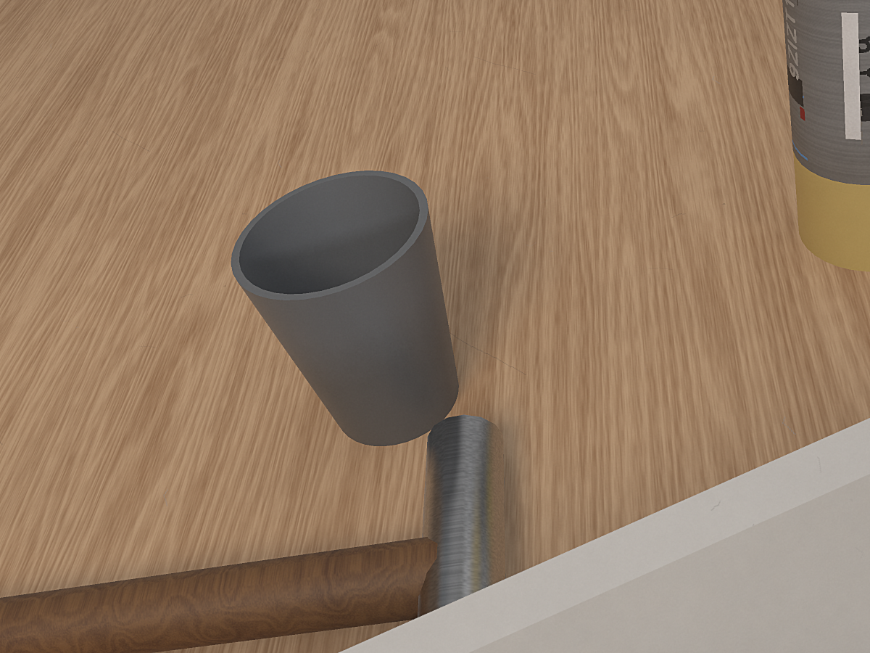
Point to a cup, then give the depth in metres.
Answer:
(365, 321), 0.362 metres

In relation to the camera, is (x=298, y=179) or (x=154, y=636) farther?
(x=298, y=179)

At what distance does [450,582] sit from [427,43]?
409mm

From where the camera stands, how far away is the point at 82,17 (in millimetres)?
848

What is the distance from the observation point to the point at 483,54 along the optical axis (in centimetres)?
62.4

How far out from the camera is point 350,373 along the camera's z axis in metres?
0.38

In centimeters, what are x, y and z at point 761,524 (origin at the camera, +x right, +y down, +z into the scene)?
(5.9, 3.6, 19.9)

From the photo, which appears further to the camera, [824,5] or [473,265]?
[473,265]

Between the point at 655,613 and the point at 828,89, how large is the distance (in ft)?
0.76

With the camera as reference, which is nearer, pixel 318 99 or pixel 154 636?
pixel 154 636

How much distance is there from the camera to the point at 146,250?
563 mm

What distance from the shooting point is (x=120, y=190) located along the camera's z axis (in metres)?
0.62

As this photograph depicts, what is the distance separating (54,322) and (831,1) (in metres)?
0.38

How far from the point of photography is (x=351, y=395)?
38.9 cm

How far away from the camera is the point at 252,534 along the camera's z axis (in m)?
0.40

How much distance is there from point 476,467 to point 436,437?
2.2cm

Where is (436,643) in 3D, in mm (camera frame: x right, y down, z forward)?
(0, 57, 199)

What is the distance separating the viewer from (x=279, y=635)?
349 millimetres
